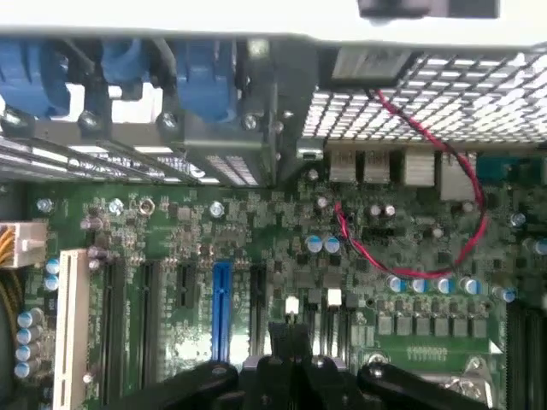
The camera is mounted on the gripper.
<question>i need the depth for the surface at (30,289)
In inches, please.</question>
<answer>7.5 inches</answer>
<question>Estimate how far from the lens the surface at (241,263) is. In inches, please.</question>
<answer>7.5 inches</answer>
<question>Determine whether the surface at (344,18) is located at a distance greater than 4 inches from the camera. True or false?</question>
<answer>false</answer>
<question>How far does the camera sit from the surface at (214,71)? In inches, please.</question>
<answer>2.7 inches</answer>
